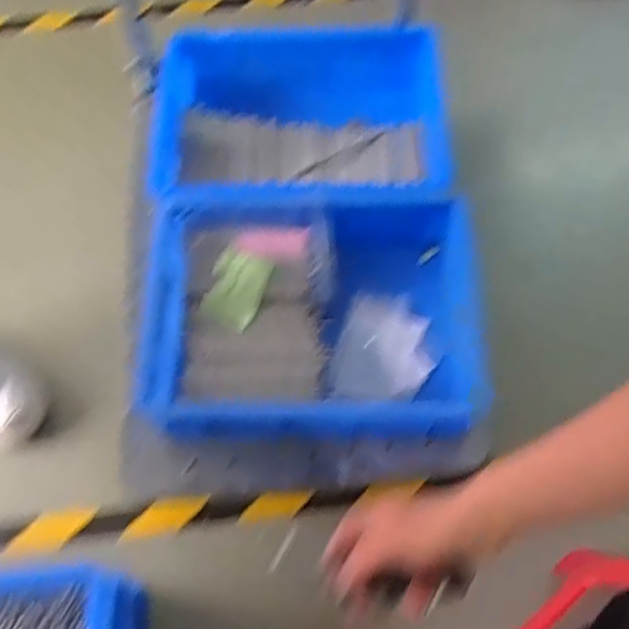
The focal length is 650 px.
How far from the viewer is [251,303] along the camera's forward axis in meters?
0.82

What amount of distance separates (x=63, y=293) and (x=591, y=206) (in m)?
1.32

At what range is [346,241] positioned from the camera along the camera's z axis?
0.88 metres

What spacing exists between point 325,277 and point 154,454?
311mm

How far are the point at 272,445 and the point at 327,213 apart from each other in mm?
302

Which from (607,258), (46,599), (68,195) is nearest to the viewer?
(46,599)

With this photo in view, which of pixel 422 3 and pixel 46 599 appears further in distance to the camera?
pixel 422 3

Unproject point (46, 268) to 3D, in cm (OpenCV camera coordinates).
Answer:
(-44.2, -7.5, 107.5)

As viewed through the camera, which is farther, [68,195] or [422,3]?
[422,3]

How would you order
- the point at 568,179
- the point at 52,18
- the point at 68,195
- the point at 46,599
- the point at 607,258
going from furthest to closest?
the point at 607,258
the point at 568,179
the point at 52,18
the point at 68,195
the point at 46,599

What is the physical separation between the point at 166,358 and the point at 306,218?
24.9 cm

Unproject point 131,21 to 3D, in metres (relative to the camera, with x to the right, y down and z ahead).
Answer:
(-0.281, -0.451, 1.004)

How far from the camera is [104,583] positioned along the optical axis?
28.98 inches

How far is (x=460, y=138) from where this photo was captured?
155.8 centimetres

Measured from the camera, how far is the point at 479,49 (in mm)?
1321

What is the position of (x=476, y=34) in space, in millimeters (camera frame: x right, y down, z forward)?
(327, -565, 1314)

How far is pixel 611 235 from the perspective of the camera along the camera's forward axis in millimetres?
1779

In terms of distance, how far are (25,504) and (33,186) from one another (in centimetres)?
52.2

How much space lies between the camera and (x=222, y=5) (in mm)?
1297

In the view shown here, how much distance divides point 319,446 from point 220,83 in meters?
0.57

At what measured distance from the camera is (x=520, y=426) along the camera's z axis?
180.6 centimetres

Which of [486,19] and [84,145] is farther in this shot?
[486,19]

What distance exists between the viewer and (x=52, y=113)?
1068mm
